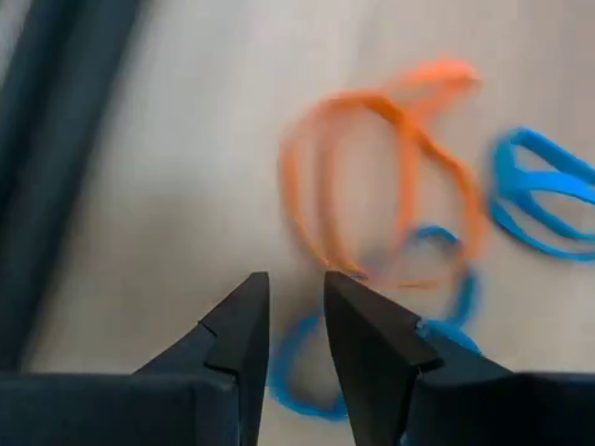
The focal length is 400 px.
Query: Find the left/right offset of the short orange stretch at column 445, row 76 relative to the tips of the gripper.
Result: 4.7 centimetres to the right.
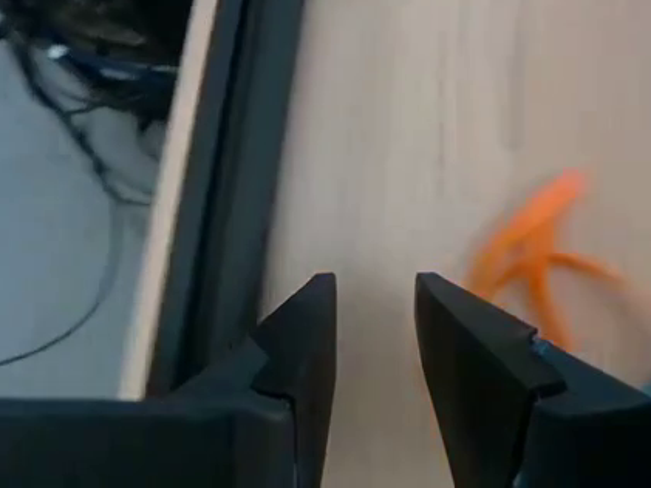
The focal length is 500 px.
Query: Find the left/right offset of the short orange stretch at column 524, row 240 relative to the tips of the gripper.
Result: 3.9 centimetres to the right.
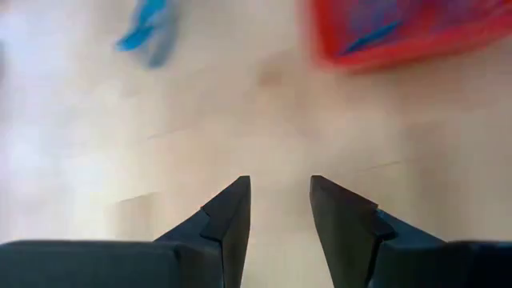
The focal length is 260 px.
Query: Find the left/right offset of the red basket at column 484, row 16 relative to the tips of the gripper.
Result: 12.5 centimetres to the right.
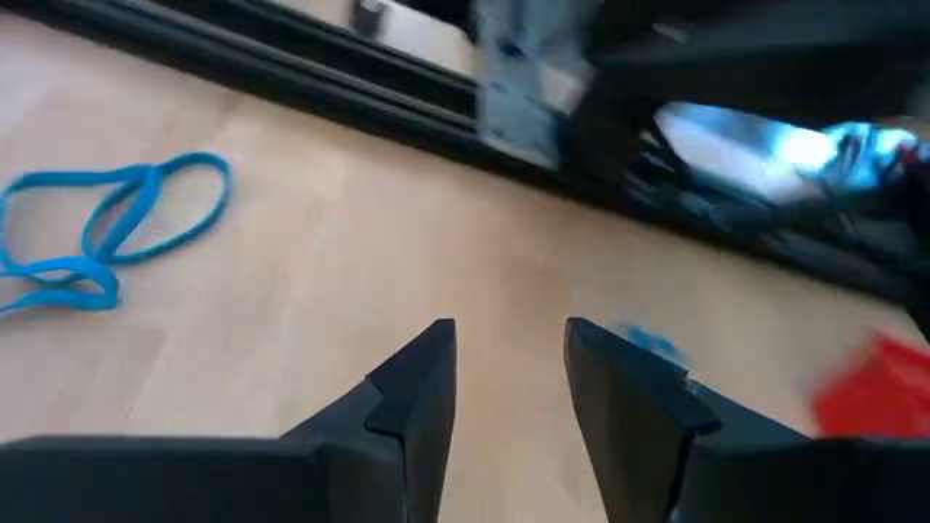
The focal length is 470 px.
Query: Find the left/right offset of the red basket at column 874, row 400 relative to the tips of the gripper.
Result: 25.0 centimetres to the right.
